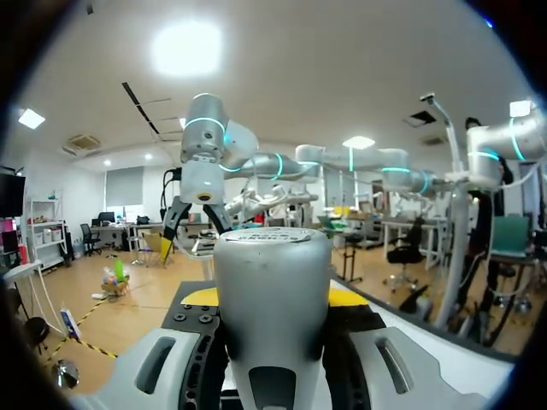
i need the depth for the spot at pixel (139,166)
(Unit: meters) No need to be exact.
=> About 4.1 meters from the camera.
Which has the larger distance to the camera, the spot at pixel (327,295) or the spot at pixel (319,131)?
=> Looks like the spot at pixel (319,131).
Which has more distance from the camera: the spot at pixel (135,183) or the spot at pixel (344,67)?
=> That would be the spot at pixel (135,183).
ok so the spot at pixel (192,88) and the spot at pixel (329,61), which one is further away from the camera in this shot
=> The spot at pixel (192,88), it's more distant.
Estimate the distance that separates the spot at pixel (192,88) and the spot at pixel (135,183). (Unit: meters) No need to be exact.
=> ~3.9 meters
Please give distance of the spot at pixel (139,166) from the spot at pixel (327,295). (Unit: meters) No need to be exact.
=> About 5.8 meters.
